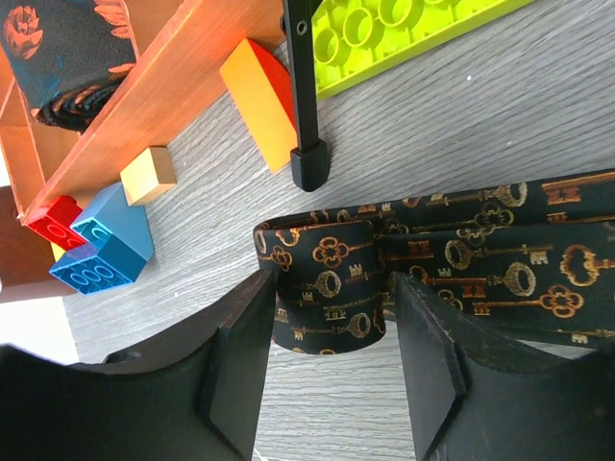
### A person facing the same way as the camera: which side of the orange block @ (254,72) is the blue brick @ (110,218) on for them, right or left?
left

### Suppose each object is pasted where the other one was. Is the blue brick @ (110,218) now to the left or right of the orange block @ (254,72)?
right

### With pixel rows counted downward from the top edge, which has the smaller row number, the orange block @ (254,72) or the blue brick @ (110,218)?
the orange block

